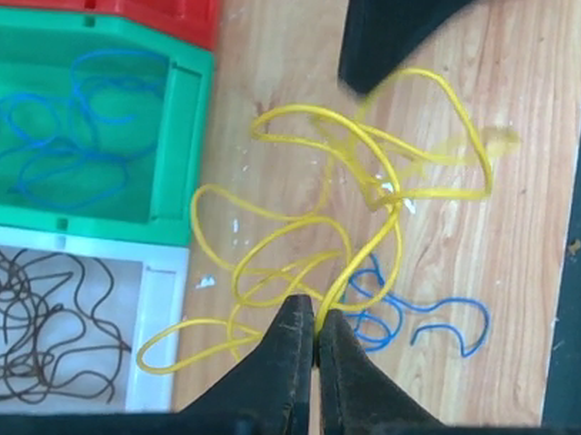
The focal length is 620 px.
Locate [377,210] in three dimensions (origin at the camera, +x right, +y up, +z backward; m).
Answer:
(0.057, 0.004, -0.398)

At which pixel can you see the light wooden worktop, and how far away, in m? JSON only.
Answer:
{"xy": [523, 79], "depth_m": 0.390}

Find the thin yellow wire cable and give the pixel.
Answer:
(333, 197)

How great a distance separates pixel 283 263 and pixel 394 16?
279 millimetres

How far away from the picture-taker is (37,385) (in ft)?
1.308

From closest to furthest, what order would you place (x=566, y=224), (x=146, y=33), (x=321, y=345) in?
(x=321, y=345), (x=146, y=33), (x=566, y=224)

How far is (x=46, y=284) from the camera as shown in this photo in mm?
420

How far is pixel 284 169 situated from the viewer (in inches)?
16.03

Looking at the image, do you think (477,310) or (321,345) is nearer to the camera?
(321,345)

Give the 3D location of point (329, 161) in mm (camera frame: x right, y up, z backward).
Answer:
(26, 36, -404)

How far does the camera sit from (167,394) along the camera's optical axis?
1.239 ft

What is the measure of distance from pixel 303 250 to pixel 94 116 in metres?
0.167

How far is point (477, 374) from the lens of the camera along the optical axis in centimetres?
38.4

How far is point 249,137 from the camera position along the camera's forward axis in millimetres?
411

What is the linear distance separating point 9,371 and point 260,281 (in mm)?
176

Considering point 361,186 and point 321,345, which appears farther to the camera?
point 361,186

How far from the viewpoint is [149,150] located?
41.7 cm

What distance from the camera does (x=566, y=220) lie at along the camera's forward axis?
1.251 ft

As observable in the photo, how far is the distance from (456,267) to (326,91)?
0.465ft
